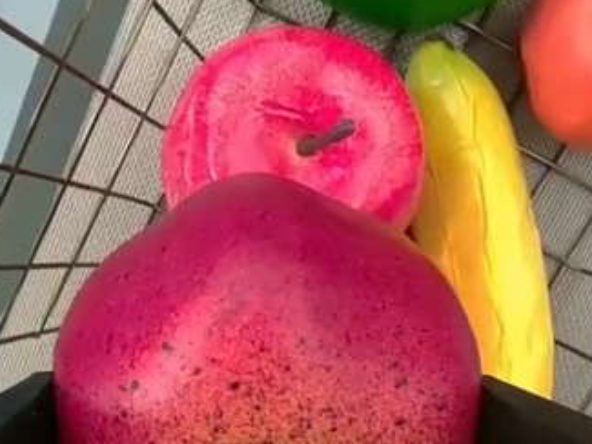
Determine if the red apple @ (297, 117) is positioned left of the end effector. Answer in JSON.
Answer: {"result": false}
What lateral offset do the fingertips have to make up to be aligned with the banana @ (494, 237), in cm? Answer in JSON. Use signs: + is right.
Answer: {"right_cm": 7.9}
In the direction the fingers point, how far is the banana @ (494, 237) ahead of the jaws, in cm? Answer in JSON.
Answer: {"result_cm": 8.6}
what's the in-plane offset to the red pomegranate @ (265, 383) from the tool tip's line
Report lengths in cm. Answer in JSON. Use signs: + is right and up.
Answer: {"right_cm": -0.3, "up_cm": 1.7}
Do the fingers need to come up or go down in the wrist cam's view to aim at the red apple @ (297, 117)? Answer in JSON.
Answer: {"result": "up"}
